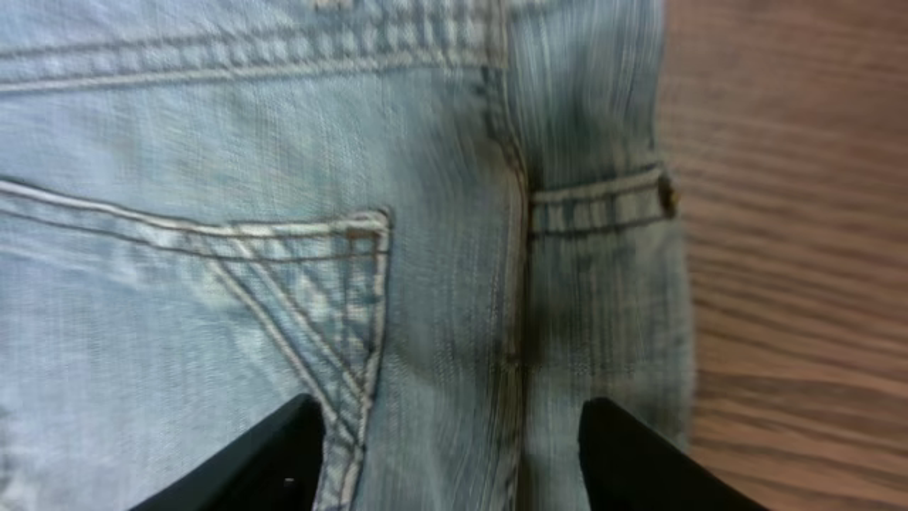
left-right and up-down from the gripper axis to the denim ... Left 3.1 centimeters, then up 3.0 centimeters
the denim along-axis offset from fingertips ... 4.4 centimeters
